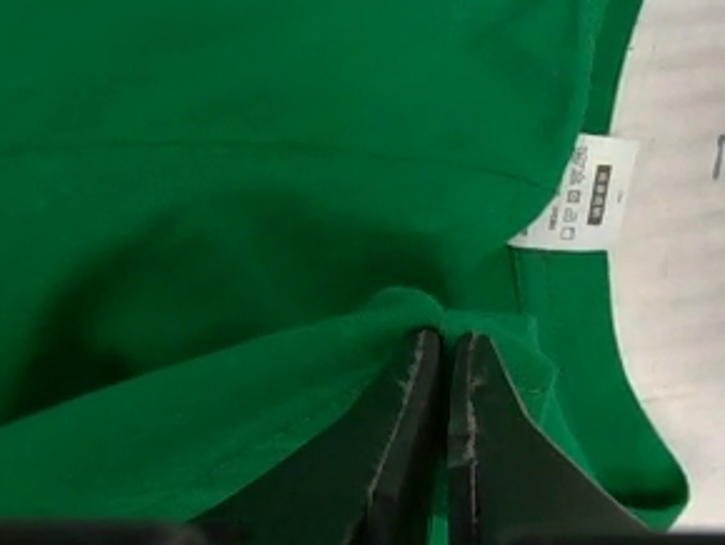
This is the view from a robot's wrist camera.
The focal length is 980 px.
Operator: Judging from the image, how far is the surface at (608,336) from the surface at (276,356), in centimetres?
Robot: 10.2 cm
Operator: Depth to the surface at (608,336), please. (Unit: centimetres)
Robot: 25.2 cm
Operator: Depth estimate for the surface at (648,353), please. (Unit: centimetres)
Robot: 26.2 cm
Operator: Please tell me the depth of the surface at (336,293) as seen from the camera. (Unit: centimetres)
Robot: 23.2 cm
Operator: Need depth of the surface at (276,356) from the camera. (Unit: centimetres)
Robot: 18.9 cm
Operator: Depth of the surface at (176,43) from the viewer, in centimetres?
Robot: 21.9 cm
Operator: How far from the camera would you say the surface at (673,363) is, in centimetres?
Robot: 26.5 cm
